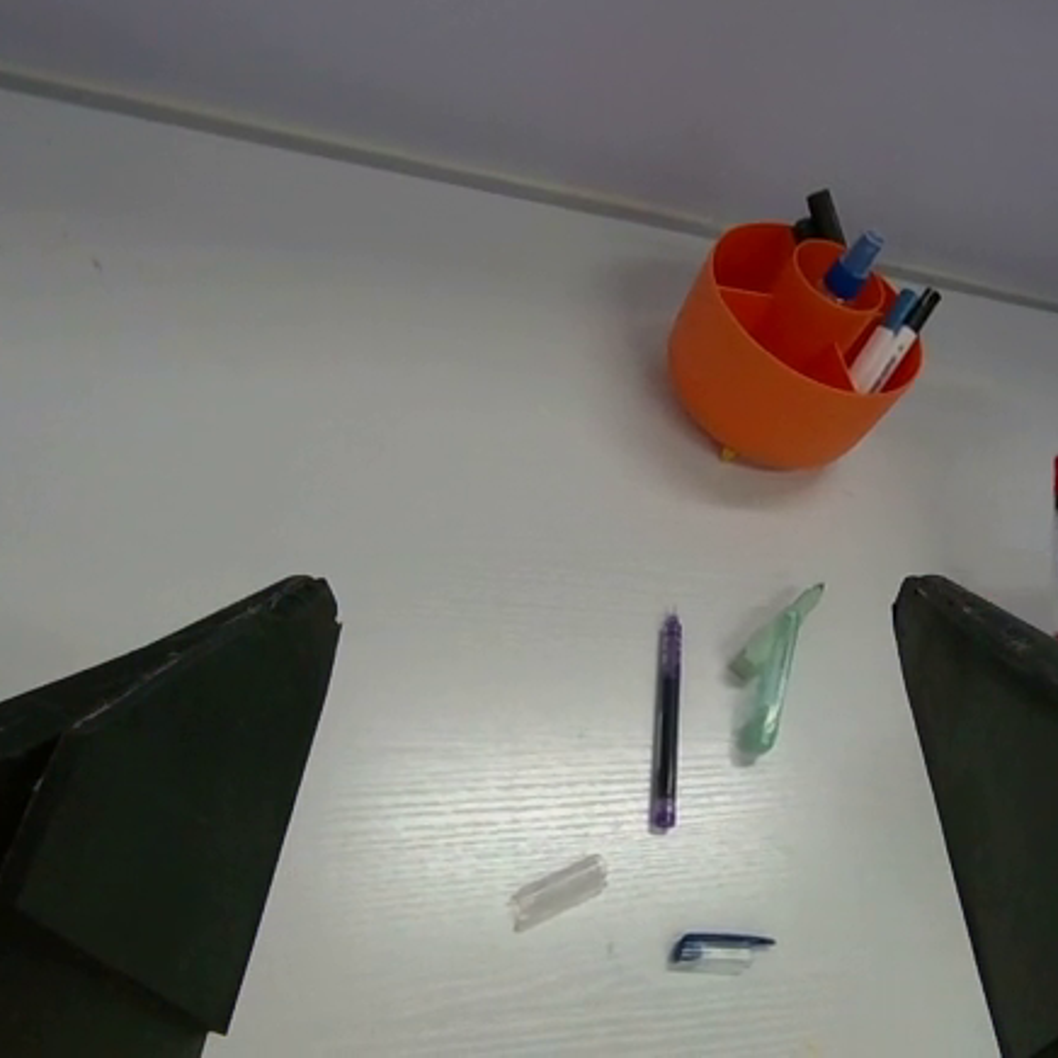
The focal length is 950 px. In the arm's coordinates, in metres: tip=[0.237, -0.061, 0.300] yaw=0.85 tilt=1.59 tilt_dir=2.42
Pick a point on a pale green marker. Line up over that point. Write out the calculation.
Pale green marker: at (765, 663)
Spot straight below the gripper: (358, 991)
Offset right in the image ≈ 0.186 m
Offset up in the image ≈ 0.174 m
Image right, in the arm's axes = (cos(yaw), sin(yaw)) = (cos(0.85), sin(0.85)) = (0.660, 0.751)
Image up, in the arm's axes = (-sin(yaw), cos(yaw)) = (-0.751, 0.660)
Move = offset right × image right + offset up × image up = 0.186 × (0.660, 0.751) + 0.174 × (-0.751, 0.660) = (-0.008, 0.255) m
New position = tip + move = (0.237, -0.061) + (-0.008, 0.255) = (0.229, 0.194) m
Length of the move = √((-0.008)² + 0.255²) = 0.255 m
Lined up before the move (within 0.02 m)? 0.255 ≥ 0.02, so no
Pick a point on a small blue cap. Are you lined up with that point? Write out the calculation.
Small blue cap: at (845, 280)
Spot straight below the gripper: (358, 991)
Offset right in the image ≈ 0.194 m
Offset up in the image ≈ 0.361 m
Image right, in the arm's axes = (cos(yaw), sin(yaw)) = (cos(0.85), sin(0.85)) = (0.660, 0.751)
Image up, in the arm's axes = (-sin(yaw), cos(yaw)) = (-0.751, 0.660)
Move = offset right × image right + offset up × image up = 0.194 × (0.660, 0.751) + 0.361 × (-0.751, 0.660) = (-0.143, 0.384) m
New position = tip + move = (0.237, -0.061) + (-0.143, 0.384) = (0.094, 0.323) m
Length of the move = √((-0.143)² + 0.384²) = 0.410 m
Lined up (within 0.02 m)? 0.410 ≥ 0.02, so no
